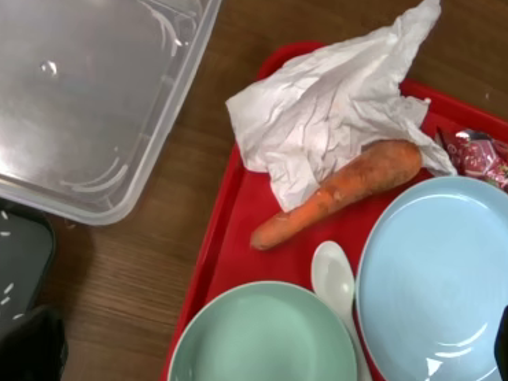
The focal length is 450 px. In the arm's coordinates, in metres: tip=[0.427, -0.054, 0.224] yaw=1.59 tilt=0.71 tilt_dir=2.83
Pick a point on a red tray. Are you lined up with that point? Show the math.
Red tray: pixel (231, 266)
Where the gripper would land, going straight down: (196, 283)
Error right in the image ≈ 0.025 m
Error up in the image ≈ 0.012 m
Image right, in the arm's axes = (cos(yaw), sin(yaw)) = (cos(1.59), sin(1.59)) = (-0.019, 1.000)
Image up, in the arm's axes = (-sin(yaw), cos(yaw)) = (-1.000, -0.019)
Move = error right × image right + error up × image up = 0.025 × (-0.019, 1.000) + 0.012 × (-1.000, -0.019) = (-0.012, 0.025) m
Target = tip + move = (0.427, -0.054) + (-0.012, 0.025) = (0.415, -0.029) m
Distance to move = √((-0.012)² + 0.025²) = 0.028 m
Lined up (within 0.02 m)? 0.028 ≥ 0.02, so no
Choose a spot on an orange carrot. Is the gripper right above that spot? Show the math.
Orange carrot: pixel (386, 165)
Where the gripper would land, going straight down: (196, 283)
Error right in the image ≈ 0.132 m
Error up in the image ≈ 0.085 m
Image right, in the arm's axes = (cos(yaw), sin(yaw)) = (cos(1.59), sin(1.59)) = (-0.019, 1.000)
Image up, in the arm's axes = (-sin(yaw), cos(yaw)) = (-1.000, -0.019)
Move = error right × image right + error up × image up = 0.132 × (-0.019, 1.000) + 0.085 × (-1.000, -0.019) = (-0.088, 0.130) m
Target = tip + move = (0.427, -0.054) + (-0.088, 0.130) = (0.339, 0.076) m
Distance to move = √((-0.088)² + 0.130²) = 0.157 m
Lined up (within 0.02 m)? 0.157 ≥ 0.02, so no
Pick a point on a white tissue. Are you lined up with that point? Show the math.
White tissue: pixel (326, 107)
Where the gripper would land, going straight down: (196, 283)
Error right in the image ≈ 0.088 m
Error up in the image ≈ 0.129 m
Image right, in the arm's axes = (cos(yaw), sin(yaw)) = (cos(1.59), sin(1.59)) = (-0.019, 1.000)
Image up, in the arm's axes = (-sin(yaw), cos(yaw)) = (-1.000, -0.019)
Move = error right × image right + error up × image up = 0.088 × (-0.019, 1.000) + 0.129 × (-1.000, -0.019) = (-0.131, 0.086) m
Target = tip + move = (0.427, -0.054) + (-0.131, 0.086) = (0.296, 0.032) m
Distance to move = √((-0.131)² + 0.086²) = 0.157 m
Lined up (within 0.02 m)? 0.157 ≥ 0.02, so no
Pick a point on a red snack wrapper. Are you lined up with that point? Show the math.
Red snack wrapper: pixel (486, 159)
Where the gripper would land, going straight down: (196, 283)
Error right in the image ≈ 0.244 m
Error up in the image ≈ 0.103 m
Image right, in the arm's axes = (cos(yaw), sin(yaw)) = (cos(1.59), sin(1.59)) = (-0.019, 1.000)
Image up, in the arm's axes = (-sin(yaw), cos(yaw)) = (-1.000, -0.019)
Move = error right × image right + error up × image up = 0.244 × (-0.019, 1.000) + 0.103 × (-1.000, -0.019) = (-0.108, 0.242) m
Target = tip + move = (0.427, -0.054) + (-0.108, 0.242) = (0.319, 0.188) m
Distance to move = √((-0.108)² + 0.242²) = 0.265 m
Lined up (within 0.02 m)? 0.265 ≥ 0.02, so no
